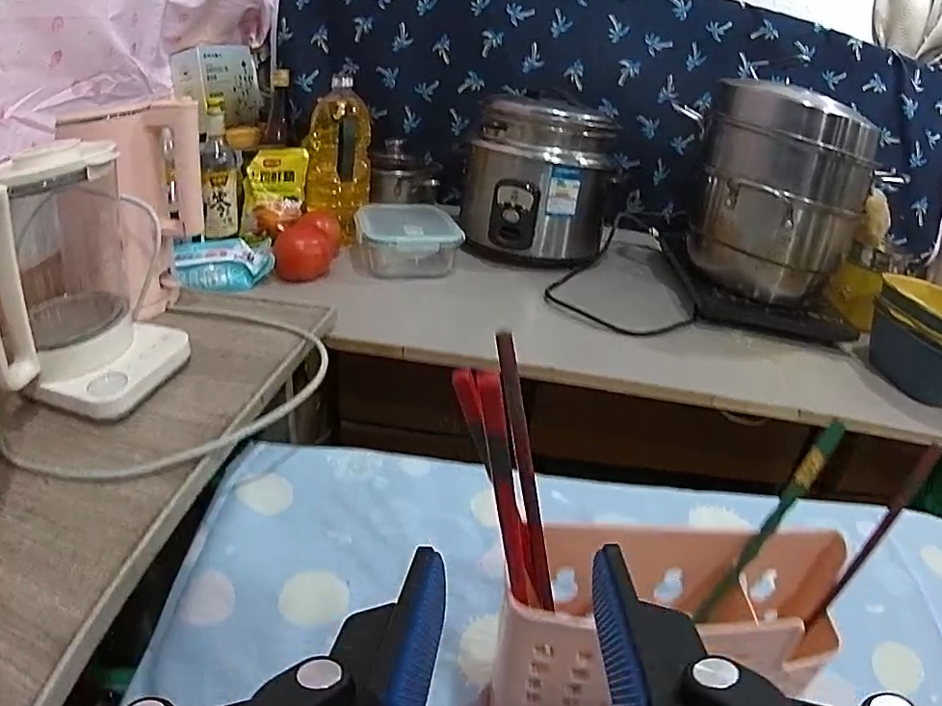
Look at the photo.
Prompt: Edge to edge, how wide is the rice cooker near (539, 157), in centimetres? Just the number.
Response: 22.5

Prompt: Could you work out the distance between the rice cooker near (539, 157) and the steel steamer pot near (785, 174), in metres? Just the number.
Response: 0.359

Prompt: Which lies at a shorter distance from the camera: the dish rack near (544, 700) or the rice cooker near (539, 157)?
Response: dish rack

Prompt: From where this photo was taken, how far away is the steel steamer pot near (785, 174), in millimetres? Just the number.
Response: 723

